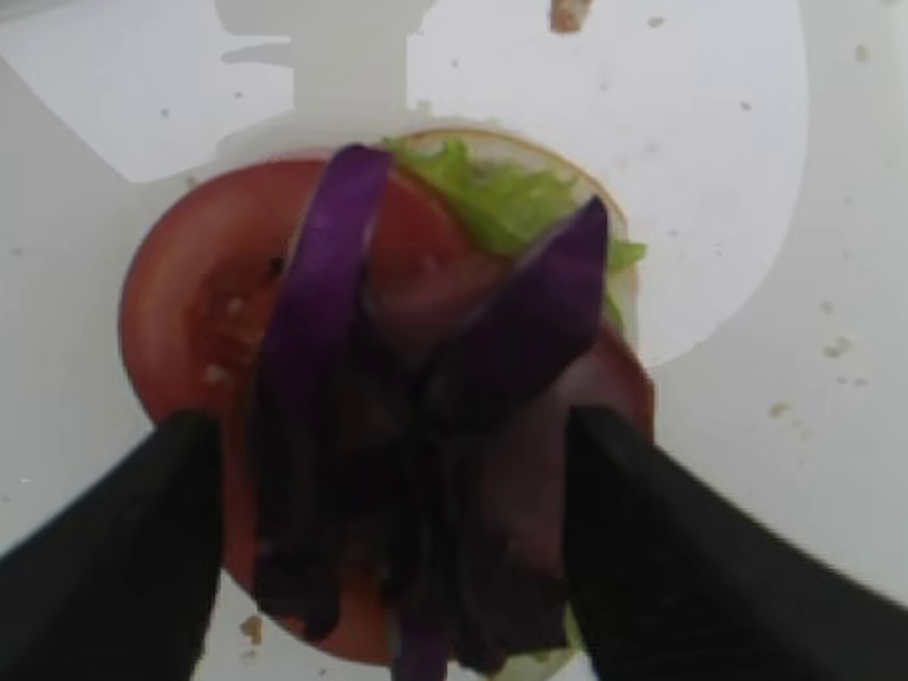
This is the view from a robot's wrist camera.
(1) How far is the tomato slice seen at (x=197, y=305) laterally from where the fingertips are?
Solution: The arm's lateral step to align the jaws with the tomato slice seen at (x=197, y=305) is 32 mm left.
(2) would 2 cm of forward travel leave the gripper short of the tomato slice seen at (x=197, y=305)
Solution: yes
